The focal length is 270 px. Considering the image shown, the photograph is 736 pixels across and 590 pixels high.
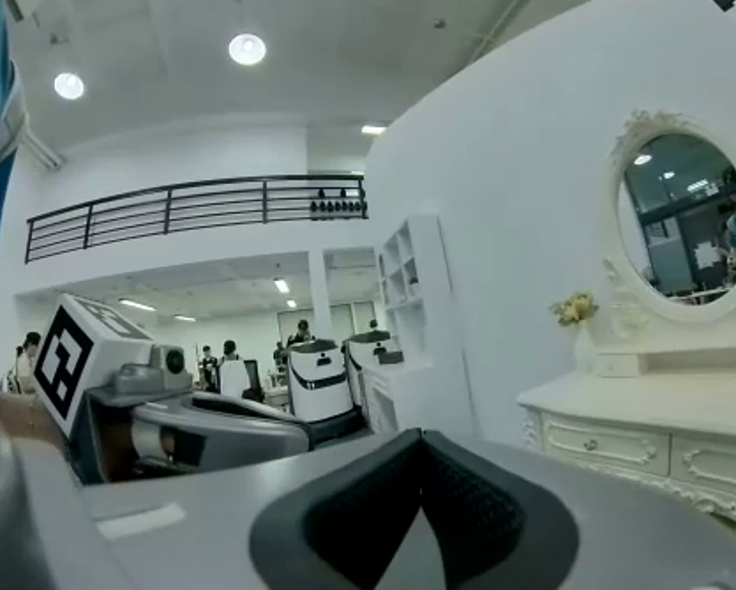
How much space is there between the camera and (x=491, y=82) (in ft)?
3.879

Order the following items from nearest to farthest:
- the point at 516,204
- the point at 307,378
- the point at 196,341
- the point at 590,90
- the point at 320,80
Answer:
the point at 590,90
the point at 516,204
the point at 307,378
the point at 320,80
the point at 196,341

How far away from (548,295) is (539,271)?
126 millimetres

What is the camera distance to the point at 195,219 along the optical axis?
3.472 meters

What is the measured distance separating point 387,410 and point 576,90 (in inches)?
87.51

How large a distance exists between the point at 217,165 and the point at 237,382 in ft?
10.319

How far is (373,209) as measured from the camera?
3.429 m

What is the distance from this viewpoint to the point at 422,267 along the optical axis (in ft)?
6.284

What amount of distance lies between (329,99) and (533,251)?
14.355 feet

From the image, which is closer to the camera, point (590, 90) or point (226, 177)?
point (590, 90)

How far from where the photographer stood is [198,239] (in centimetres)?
343.9

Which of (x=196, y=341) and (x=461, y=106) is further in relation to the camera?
(x=196, y=341)

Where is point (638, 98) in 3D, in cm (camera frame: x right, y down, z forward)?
(83.9, -67.8, 48.3)

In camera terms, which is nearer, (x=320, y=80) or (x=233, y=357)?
(x=233, y=357)

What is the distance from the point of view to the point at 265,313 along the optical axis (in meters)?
5.456

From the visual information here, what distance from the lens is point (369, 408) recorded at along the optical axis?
97.92 inches

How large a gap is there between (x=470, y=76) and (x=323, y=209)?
9.120 ft

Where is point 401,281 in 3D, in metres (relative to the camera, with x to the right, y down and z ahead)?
(0.289, -0.117, 2.331)

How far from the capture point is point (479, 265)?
60.88 inches

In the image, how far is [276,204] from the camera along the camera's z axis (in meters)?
3.717

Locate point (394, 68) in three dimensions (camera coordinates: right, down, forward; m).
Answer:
(0.266, -3.687, 3.633)

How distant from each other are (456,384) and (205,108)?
5122mm

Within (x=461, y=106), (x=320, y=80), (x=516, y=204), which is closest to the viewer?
(x=516, y=204)
